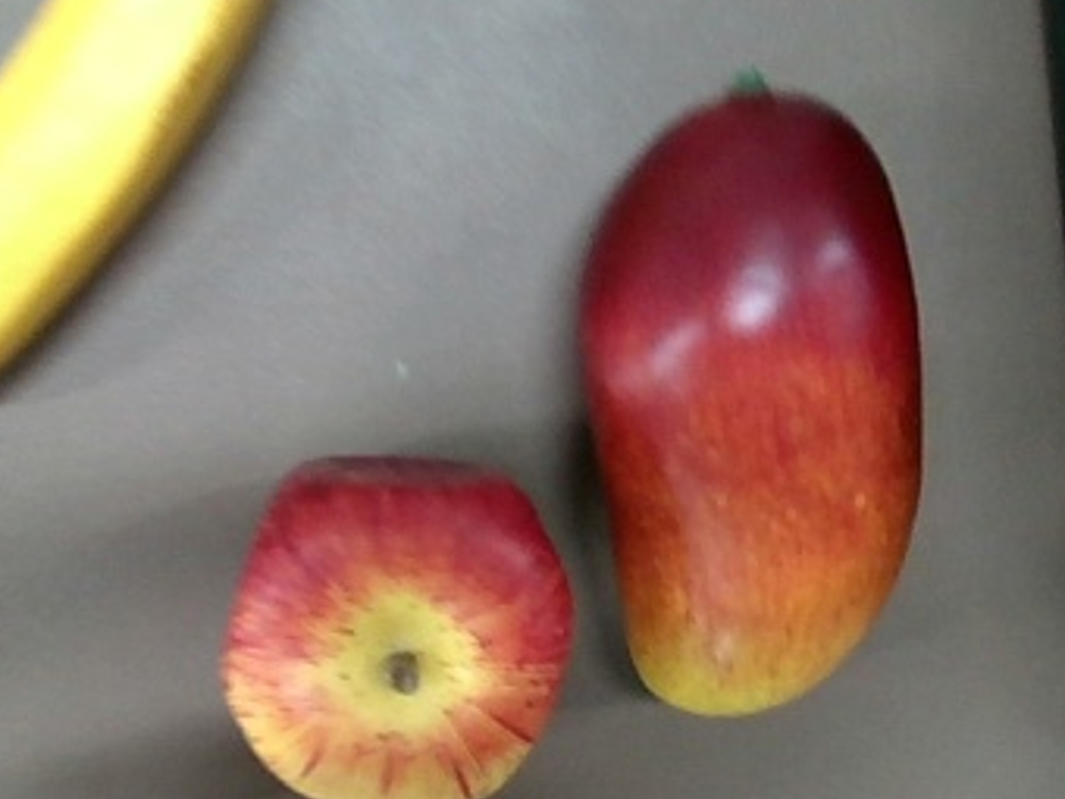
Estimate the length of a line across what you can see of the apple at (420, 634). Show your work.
Actual size ≈ 6.1 cm
Edges: (227, 634), (571, 634)
Size in the image = 571 - 227 = 344 px
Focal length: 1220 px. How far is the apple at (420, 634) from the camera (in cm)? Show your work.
Depth = focal length * actual size / size in the image = 1220 * 6.1 / 344 = 21.6 cm
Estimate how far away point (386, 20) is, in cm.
25.0
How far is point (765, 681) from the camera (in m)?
0.23
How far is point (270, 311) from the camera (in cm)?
26.0
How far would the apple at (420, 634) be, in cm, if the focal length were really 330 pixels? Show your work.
Depth = focal length * actual size / size in the image = 330 * 6.1 / 344 = 5.9 cm
